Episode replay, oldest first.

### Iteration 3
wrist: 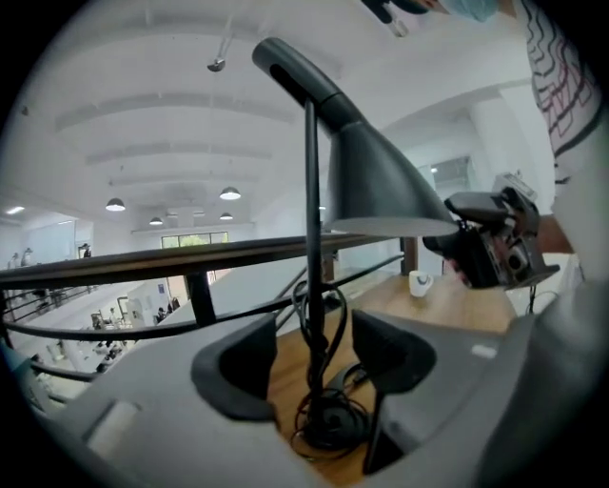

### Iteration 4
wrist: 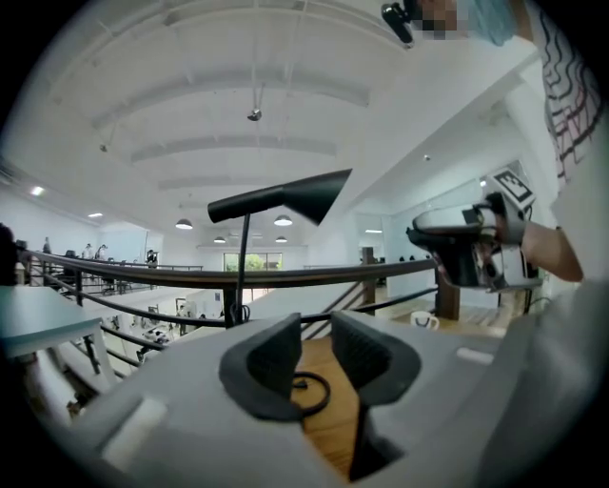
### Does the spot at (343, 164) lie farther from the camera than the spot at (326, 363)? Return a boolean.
true

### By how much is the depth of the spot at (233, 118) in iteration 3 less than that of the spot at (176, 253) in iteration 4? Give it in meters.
2.33 m

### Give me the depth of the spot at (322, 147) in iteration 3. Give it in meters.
2.54 m

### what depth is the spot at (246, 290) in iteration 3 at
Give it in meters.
1.93 m

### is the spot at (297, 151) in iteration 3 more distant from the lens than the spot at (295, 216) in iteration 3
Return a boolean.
false

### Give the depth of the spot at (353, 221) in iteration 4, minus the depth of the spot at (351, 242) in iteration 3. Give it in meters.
3.44 m

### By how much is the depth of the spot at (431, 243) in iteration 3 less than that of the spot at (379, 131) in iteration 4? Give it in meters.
1.85 m

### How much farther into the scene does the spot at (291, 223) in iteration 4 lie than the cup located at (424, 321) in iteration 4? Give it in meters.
4.25 m

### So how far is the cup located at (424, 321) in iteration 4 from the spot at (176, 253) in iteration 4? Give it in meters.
7.55 m

